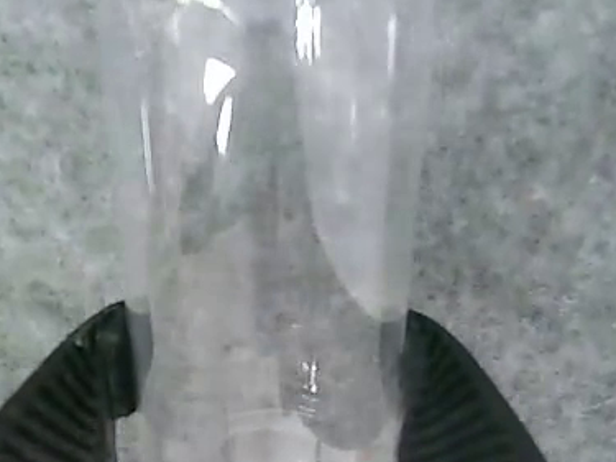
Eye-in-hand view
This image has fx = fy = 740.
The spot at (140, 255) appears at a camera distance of 0.12 m.
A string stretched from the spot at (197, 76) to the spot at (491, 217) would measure 0.06 m.
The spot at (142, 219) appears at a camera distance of 0.12 m.
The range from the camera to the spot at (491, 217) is 0.13 m.
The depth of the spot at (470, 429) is 0.10 m.
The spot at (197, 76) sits 0.11 m from the camera.
